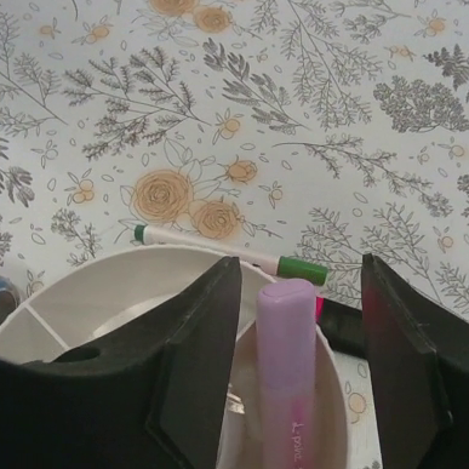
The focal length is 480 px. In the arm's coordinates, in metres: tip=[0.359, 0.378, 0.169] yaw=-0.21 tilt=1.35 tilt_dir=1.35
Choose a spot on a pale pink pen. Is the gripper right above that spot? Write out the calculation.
Pale pink pen: at (286, 303)
Where the gripper would land: (297, 297)
Error right in the picture ≈ -0.003 m
Error up in the picture ≈ -0.003 m
Picture right, in the arm's axes = (cos(yaw), sin(yaw)) = (cos(-0.21), sin(-0.21)) = (0.978, -0.208)
Picture up, in the arm's axes = (-sin(yaw), cos(yaw)) = (0.208, 0.978)
Move = error right × picture right + error up × picture up = -0.003 × (0.978, -0.208) + (-0.003) × (0.208, 0.978) = (-0.004, -0.002) m
Target = tip + move = (0.359, 0.378) + (-0.004, -0.002) = (0.355, 0.376) m
Distance to move = √((-0.004)² + (-0.002)²) = 0.004 m
Lined up (within 0.02 m)? 0.004 < 0.02, so yes
